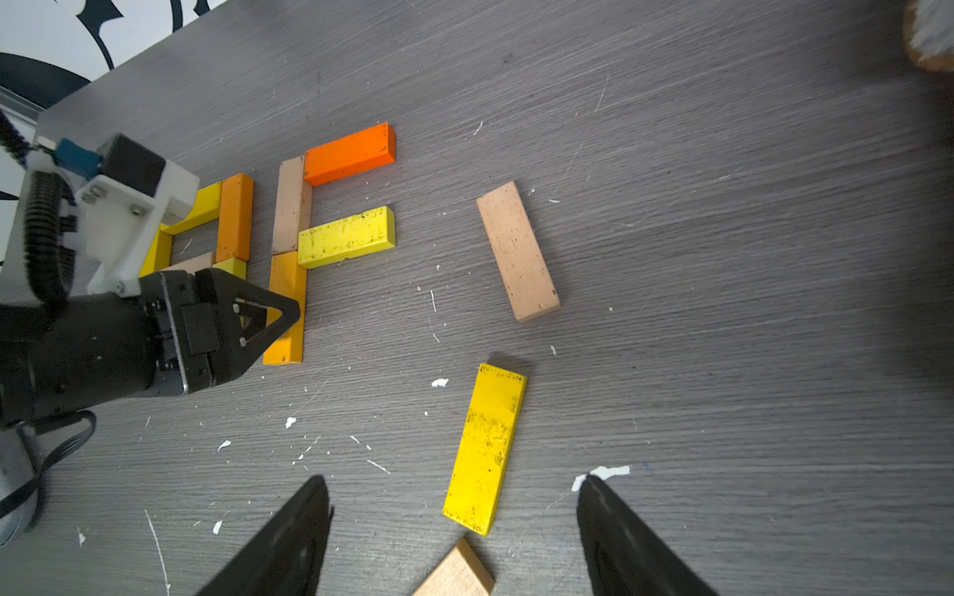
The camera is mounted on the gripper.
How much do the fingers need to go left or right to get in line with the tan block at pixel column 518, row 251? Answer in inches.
right: 1.4 in
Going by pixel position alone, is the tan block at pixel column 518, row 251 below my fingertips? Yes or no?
no
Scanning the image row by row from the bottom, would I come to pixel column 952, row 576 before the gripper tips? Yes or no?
yes
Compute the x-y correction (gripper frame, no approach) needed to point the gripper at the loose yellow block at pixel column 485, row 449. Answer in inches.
right: 0.5 in; down: 3.2 in
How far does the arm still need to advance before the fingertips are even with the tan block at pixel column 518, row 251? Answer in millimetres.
approximately 152 mm
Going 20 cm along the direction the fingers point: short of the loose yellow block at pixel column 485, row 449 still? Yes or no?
no
